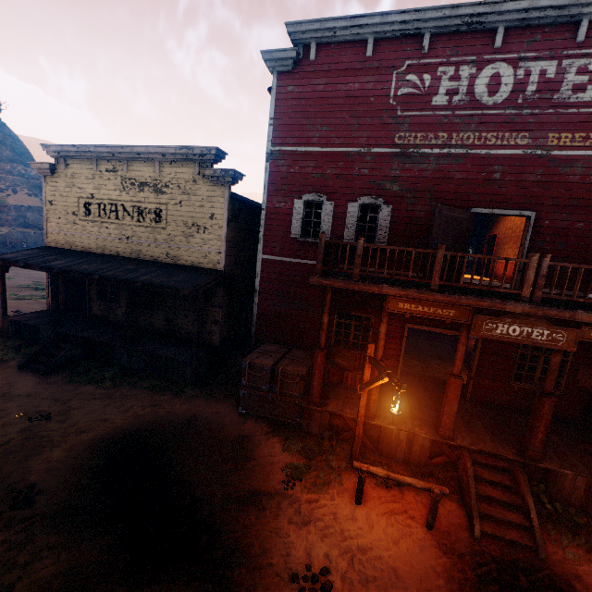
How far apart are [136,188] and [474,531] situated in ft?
51.9

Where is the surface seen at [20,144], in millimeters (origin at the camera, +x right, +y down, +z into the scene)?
(-49070, -26968, 52781)

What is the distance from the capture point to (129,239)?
43.6 feet

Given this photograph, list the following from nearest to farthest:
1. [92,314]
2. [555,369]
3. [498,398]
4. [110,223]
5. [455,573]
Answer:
[455,573]
[555,369]
[498,398]
[110,223]
[92,314]

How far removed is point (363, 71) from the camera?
32.2 ft

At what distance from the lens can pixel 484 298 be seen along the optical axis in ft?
22.1

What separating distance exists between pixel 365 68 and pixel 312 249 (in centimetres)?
615

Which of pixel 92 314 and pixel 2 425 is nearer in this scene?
pixel 2 425

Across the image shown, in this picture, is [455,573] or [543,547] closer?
[455,573]

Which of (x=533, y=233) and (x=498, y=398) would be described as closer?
(x=533, y=233)

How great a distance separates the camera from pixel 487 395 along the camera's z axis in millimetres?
10016

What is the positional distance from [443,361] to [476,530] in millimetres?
8409

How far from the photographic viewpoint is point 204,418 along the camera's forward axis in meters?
9.24

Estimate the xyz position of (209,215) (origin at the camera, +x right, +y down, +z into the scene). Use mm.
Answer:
(-3511, -3286, 12016)

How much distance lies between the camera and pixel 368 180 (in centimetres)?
1022

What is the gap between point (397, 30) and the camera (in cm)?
924

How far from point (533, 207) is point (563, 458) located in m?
6.96

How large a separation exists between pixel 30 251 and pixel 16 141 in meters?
58.6

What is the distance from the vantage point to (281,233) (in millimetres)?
11352

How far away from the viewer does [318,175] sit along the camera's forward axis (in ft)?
35.0

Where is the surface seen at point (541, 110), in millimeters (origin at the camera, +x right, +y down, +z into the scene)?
(7150, -5399, 8617)

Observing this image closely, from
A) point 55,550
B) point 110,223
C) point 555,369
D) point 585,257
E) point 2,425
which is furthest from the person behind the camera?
point 110,223

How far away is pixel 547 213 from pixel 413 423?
7421 mm
